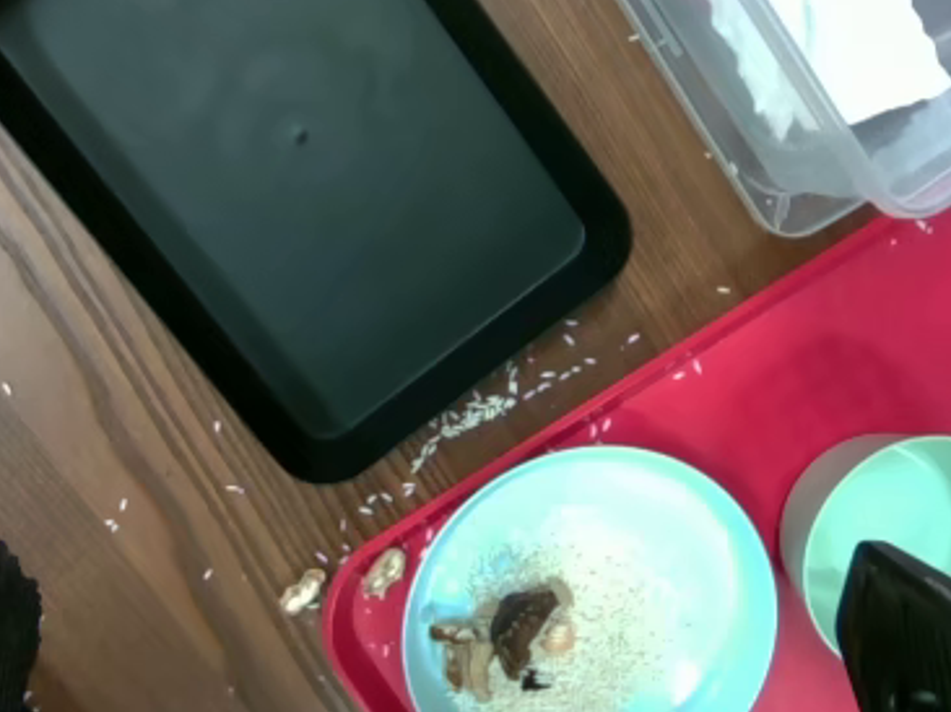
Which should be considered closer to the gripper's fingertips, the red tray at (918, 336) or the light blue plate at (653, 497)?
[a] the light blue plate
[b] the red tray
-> [a]
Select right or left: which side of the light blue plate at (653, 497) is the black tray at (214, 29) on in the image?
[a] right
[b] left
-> [b]
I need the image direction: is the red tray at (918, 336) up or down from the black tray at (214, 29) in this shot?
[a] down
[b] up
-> [a]
